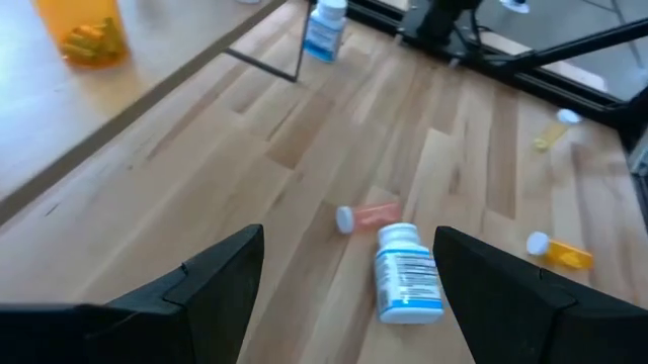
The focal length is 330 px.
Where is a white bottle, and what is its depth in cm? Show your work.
Location: (406, 266)
Edges: (405, 224), (410, 323)
Size in the image = sqrt((410 - 405)^2 + (323 - 224)^2) = 99 px
True size: about 8.7 cm
Distance from the camera = focal length * true size / size in the image = 330 * 8.7 / 99 = 29.0 cm
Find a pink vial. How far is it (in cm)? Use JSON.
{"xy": [370, 216], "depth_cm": 34.4}
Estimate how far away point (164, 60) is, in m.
0.214
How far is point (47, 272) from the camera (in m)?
0.257
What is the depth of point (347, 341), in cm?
27.5
